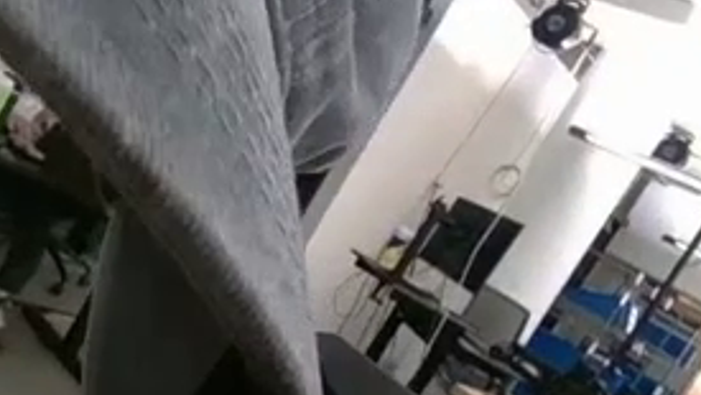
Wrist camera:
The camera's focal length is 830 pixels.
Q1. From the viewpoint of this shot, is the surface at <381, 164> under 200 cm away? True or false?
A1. False.

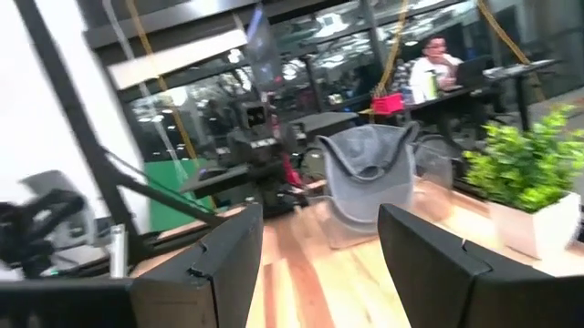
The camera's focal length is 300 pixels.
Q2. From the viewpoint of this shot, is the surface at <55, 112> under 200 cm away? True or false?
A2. False.

